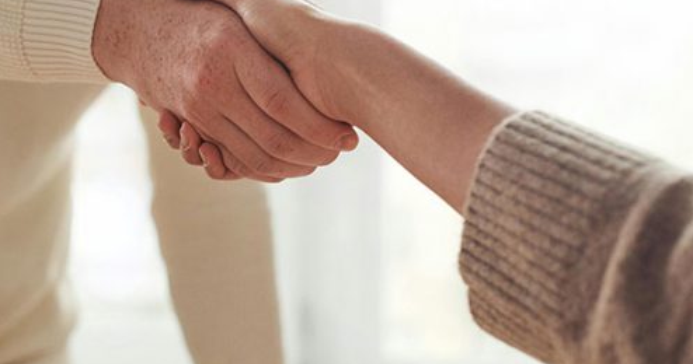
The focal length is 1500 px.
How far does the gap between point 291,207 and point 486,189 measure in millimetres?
1890

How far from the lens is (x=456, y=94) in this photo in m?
1.02

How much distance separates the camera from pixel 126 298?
273 centimetres

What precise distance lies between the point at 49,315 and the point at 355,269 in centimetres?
105

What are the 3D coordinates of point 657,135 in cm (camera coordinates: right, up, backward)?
(53, 8, -263)

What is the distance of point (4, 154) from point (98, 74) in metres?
0.37

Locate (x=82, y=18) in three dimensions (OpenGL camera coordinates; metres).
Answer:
(-0.22, 0.14, -1.25)

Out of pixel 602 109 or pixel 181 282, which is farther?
pixel 602 109

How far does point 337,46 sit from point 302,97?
73mm

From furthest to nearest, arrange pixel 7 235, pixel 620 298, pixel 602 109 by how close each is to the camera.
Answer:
pixel 602 109
pixel 7 235
pixel 620 298

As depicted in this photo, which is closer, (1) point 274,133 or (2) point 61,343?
(1) point 274,133

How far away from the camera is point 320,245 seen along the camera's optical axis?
2.72m

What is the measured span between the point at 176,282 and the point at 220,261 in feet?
0.21

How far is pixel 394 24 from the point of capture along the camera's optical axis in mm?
2698

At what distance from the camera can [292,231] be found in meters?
2.71

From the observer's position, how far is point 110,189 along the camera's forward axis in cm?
269

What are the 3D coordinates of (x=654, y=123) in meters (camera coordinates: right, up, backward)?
(0.52, 0.10, -2.63)

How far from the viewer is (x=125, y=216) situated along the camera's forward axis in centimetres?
269

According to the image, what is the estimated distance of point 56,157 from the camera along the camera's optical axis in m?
1.70

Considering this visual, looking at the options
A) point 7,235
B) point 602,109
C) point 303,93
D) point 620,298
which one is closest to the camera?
point 620,298

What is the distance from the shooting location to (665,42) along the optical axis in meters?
2.64

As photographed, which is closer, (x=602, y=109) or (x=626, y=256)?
(x=626, y=256)

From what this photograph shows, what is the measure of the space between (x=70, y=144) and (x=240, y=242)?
0.78 ft
